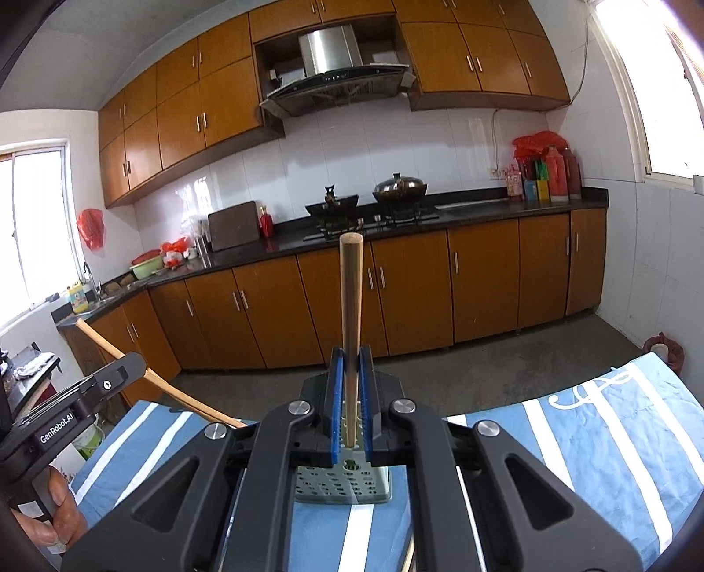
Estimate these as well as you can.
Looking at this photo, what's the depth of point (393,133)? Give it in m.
1.62
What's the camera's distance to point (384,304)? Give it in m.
1.42
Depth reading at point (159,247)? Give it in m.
2.03
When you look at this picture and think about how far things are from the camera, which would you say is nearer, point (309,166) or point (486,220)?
point (486,220)
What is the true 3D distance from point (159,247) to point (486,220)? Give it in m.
2.58
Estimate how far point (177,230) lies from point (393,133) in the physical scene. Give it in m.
1.89
